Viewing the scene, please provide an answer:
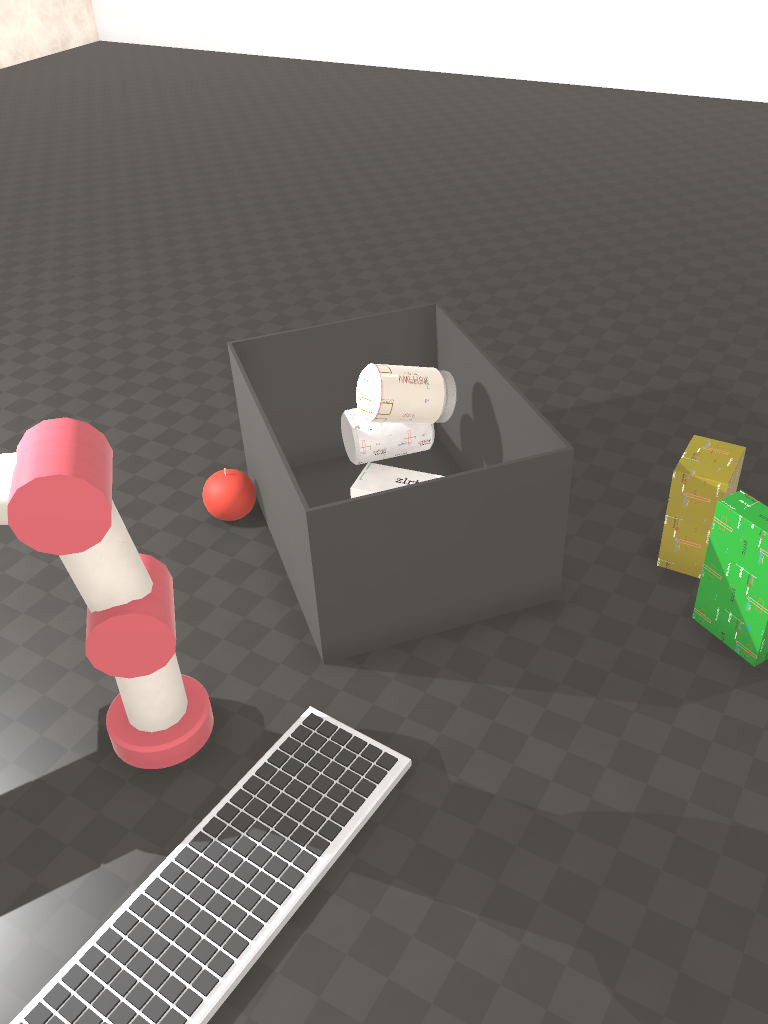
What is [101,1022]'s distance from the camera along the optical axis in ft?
2.489

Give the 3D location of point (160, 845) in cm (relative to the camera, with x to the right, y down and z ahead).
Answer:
(-21.4, 31.9, 90.2)

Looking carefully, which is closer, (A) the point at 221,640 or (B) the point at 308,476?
(A) the point at 221,640

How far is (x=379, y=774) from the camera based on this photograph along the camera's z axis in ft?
3.069

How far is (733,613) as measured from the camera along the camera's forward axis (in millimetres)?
1048

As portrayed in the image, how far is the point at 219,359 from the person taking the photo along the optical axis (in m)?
1.679

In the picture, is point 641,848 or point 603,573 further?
point 603,573

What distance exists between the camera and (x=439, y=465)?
138.2 cm

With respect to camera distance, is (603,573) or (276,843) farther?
(603,573)

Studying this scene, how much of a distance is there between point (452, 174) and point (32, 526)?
6.334 feet

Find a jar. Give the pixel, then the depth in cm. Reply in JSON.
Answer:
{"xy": [405, 394], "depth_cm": 115.7}

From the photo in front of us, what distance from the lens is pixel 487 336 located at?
1.706 meters

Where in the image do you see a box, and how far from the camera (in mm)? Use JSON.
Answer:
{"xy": [697, 501], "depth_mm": 1108}

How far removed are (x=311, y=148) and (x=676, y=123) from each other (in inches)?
41.25

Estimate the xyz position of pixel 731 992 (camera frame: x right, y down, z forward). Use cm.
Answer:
(28.4, 39.3, 77.1)

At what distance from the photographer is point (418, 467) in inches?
54.35

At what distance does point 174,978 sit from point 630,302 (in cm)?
143.2

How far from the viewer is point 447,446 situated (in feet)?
4.631

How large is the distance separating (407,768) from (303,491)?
0.505 m
